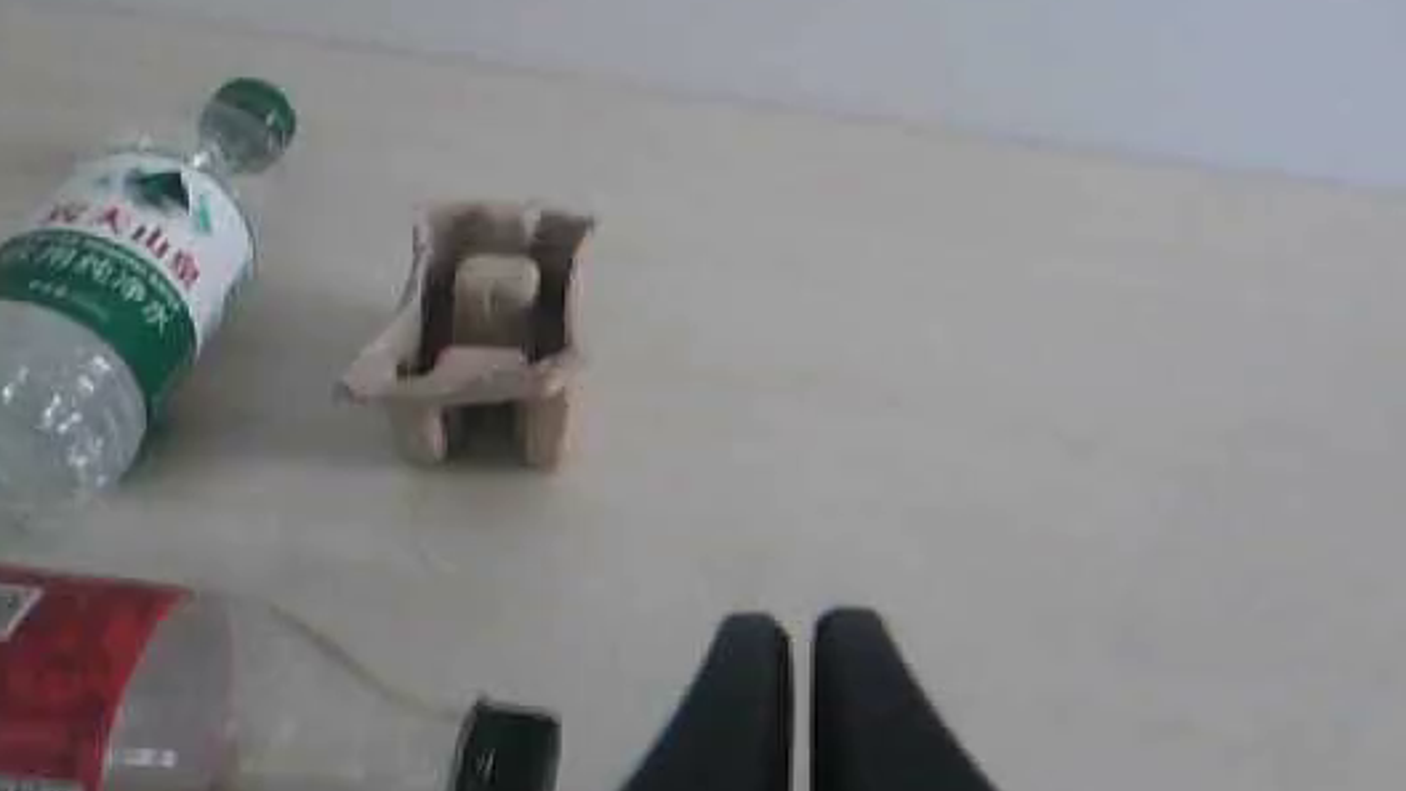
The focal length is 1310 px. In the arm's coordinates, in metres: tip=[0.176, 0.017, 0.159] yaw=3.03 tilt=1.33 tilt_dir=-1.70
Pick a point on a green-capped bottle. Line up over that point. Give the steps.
Green-capped bottle: pixel (115, 288)
Going straight down, the gripper lands: below the picture
Error right in the picture ≈ -0.183 m
Error up in the picture ≈ 0.243 m
Picture right, in the arm's axes = (cos(yaw), sin(yaw)) = (cos(3.03), sin(3.03)) = (-0.994, 0.111)
Picture up, in the arm's axes = (-sin(yaw), cos(yaw)) = (-0.111, -0.994)
Move = error right × picture right + error up × picture up = -0.183 × (-0.994, 0.111) + 0.243 × (-0.111, -0.994) = (0.155, -0.262) m
New position = tip + move = (0.176, 0.017) + (0.155, -0.262) = (0.331, -0.245) m
Distance to move = √(0.155² + (-0.262)²) = 0.304 m
Lined up to begin with (within 0.02 m)? 0.304 ≥ 0.02, so no
